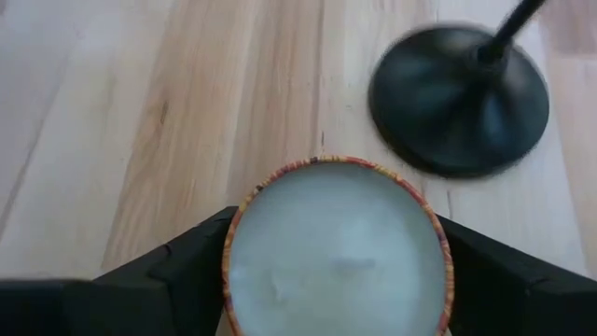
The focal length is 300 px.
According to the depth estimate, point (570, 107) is 12.2 centimeters from the camera.
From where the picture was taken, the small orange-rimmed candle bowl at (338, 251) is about 7.7 centimeters away.
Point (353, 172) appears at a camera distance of 8.1 centimeters.
